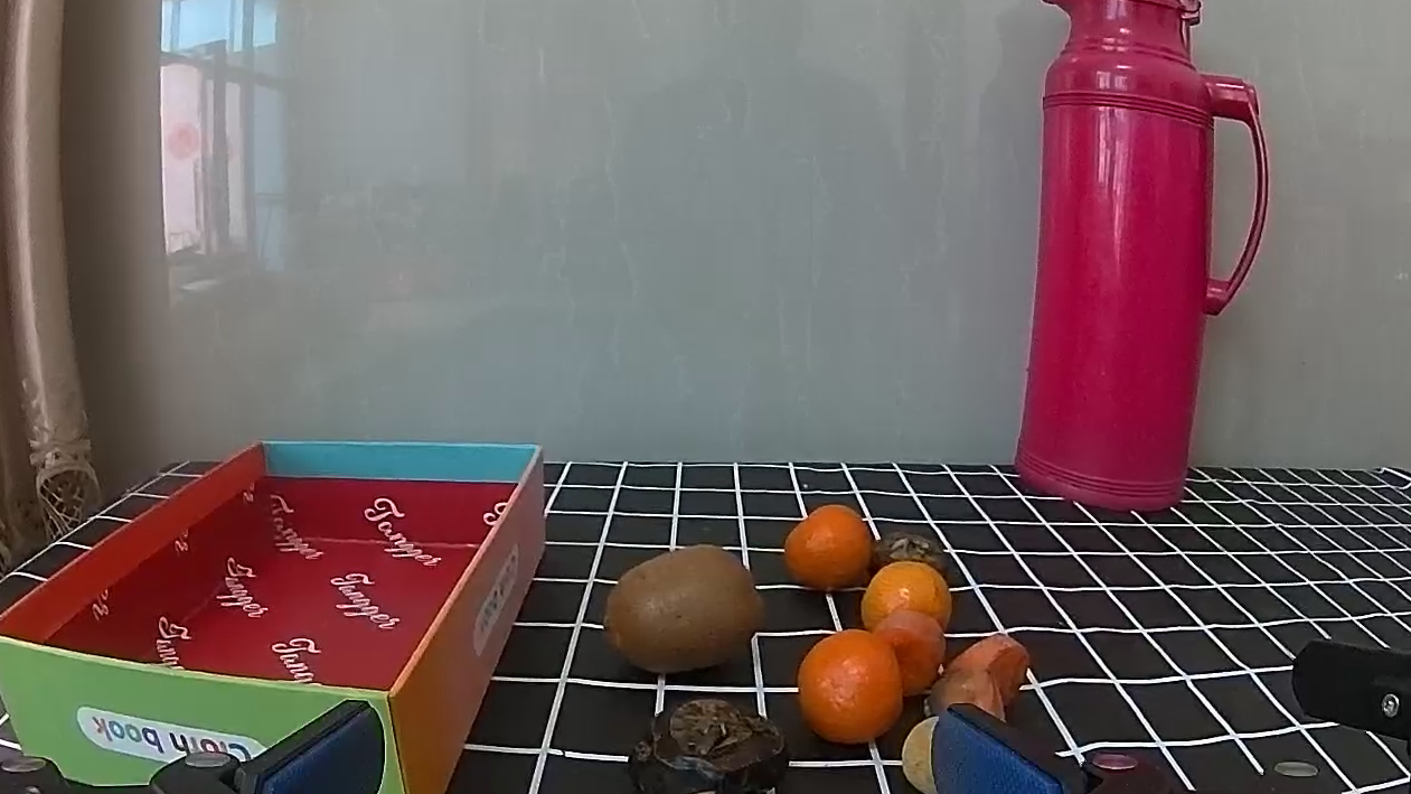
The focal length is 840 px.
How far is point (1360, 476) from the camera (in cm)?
59.6
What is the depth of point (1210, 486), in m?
0.57
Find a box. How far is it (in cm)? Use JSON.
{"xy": [298, 582], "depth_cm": 40.6}
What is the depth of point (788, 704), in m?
0.32
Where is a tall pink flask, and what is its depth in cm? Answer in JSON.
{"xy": [1123, 289], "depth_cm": 49.0}
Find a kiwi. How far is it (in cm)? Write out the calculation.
Location: (683, 607)
Opposite edges: (609, 640), (753, 584)
Span in pixels = sqrt((753 - 609)^2 + (640 - 584)^2) = 155 px
Actual span ≈ 6.2 cm
Distance from the camera = focal length * actual span / span in pixels = 840 * 6.2 / 155 = 33.6 cm
